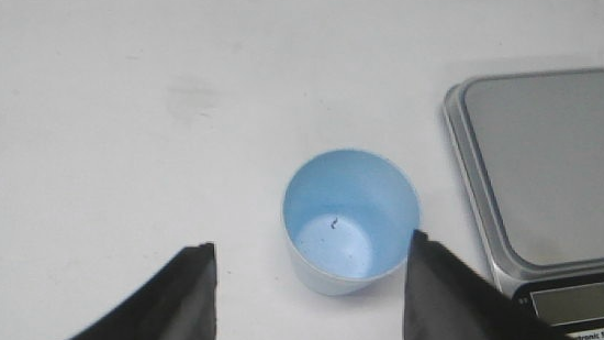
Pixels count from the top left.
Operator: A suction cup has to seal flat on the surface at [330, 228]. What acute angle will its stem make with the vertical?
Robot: About 5°
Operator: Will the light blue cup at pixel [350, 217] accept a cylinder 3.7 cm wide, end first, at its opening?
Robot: Yes
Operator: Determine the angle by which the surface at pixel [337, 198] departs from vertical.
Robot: About 5°
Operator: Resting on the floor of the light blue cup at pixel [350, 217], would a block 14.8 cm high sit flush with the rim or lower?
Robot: No
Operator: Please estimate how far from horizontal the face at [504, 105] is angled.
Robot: About 2°
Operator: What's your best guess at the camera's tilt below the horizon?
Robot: About 64°
